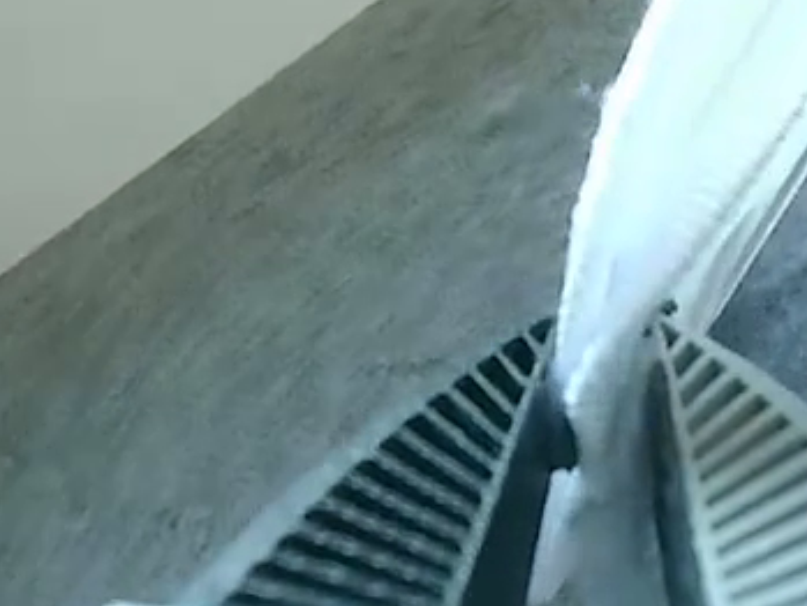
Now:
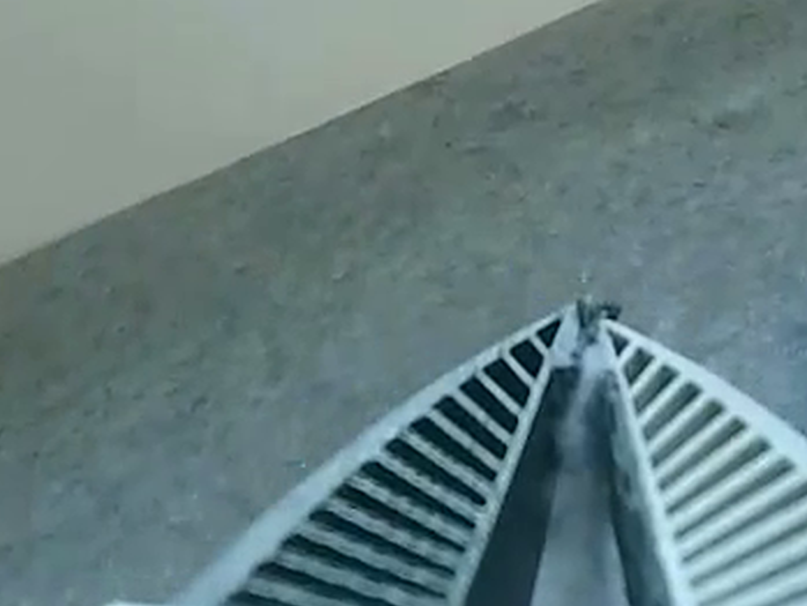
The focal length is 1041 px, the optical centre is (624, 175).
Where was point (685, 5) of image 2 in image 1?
[436, 9]
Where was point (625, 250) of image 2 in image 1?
[418, 285]
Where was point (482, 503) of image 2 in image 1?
on the gripper
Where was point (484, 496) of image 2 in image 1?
on the gripper
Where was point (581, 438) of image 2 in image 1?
moved
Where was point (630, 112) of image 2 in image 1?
[399, 135]
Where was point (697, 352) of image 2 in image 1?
hidden
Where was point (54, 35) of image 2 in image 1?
out of view
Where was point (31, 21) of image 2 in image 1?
out of view
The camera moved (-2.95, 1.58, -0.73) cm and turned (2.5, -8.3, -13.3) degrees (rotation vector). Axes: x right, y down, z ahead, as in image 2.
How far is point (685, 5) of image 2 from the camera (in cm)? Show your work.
Same point in image 1: (436, 9)
Lens distortion: small
Corrected for the turn = (436, 9) rotated by (-2.5, 8.3, 13.3) degrees = (625, 36)
Parallax in x = 625 - 685 = -60 px
Pixels from centre = 625 - 624 = 1 px
Depth = (focal length · move right - pixels from centre · move ahead) / parallax = (1041 · (-2.95) - 1 · (-0.73)) / (-60) = (-3070.95 - (-0.73)) / (-60) = -3070.22 / (-60) = 51.2 cm
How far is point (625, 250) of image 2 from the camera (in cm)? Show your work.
Same point in image 1: (418, 285)
Lens distortion: small
Corrected for the turn = (418, 285) rotated by (-2.5, 8.3, 13.3) degrees = (545, 296)
Parallax in x = 545 - 625 = -80 px
Pixels from centre = 545 - 624 = -79 px
Depth = (focal length · move right - pixels from centre · move ahead) / parallax = (1041 · (-2.95) - (-79) · (-0.73)) / (-80) = (-3070.95 - 57.67) / (-80) = -3128.62 / (-80) = 39.1 cm
